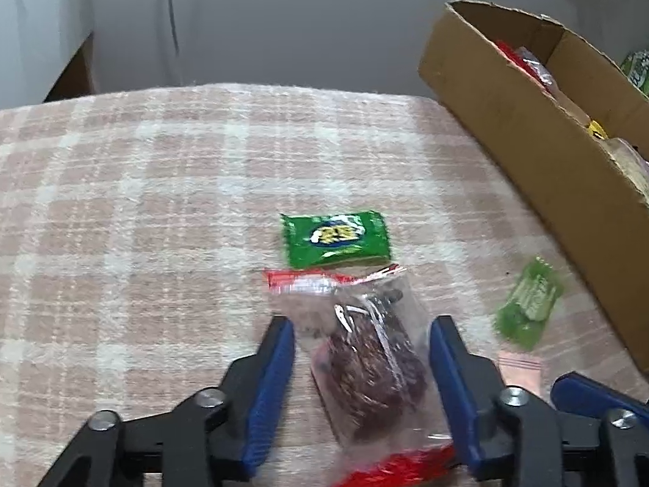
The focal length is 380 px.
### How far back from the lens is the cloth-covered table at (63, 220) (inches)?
5.0 in

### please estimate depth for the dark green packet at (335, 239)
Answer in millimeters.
150 mm

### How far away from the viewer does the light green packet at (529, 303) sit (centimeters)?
15.7 cm

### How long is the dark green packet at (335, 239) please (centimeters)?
4.4 cm

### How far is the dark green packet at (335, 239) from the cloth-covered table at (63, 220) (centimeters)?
12.2 cm

